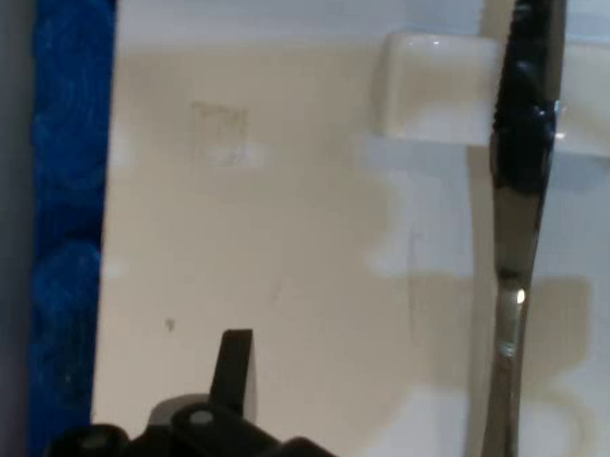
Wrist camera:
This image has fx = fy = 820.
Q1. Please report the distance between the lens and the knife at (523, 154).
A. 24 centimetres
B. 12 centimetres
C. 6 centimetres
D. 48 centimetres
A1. A. 24 centimetres

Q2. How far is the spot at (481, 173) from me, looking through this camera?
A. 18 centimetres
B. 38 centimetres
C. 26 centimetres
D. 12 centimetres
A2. C. 26 centimetres

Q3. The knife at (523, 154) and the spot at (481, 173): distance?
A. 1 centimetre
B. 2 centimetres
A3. B. 2 centimetres

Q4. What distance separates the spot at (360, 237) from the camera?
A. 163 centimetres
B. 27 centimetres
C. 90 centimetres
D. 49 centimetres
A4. B. 27 centimetres

